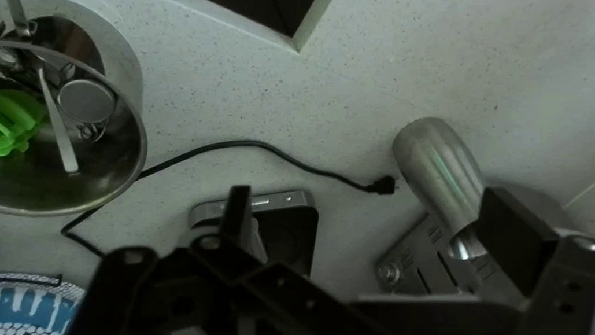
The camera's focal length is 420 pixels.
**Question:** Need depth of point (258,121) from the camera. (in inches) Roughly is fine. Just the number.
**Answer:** 19

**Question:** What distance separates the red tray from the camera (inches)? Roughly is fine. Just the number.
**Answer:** No red tray visible.

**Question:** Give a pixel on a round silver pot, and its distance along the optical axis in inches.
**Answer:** (122,167), 15in

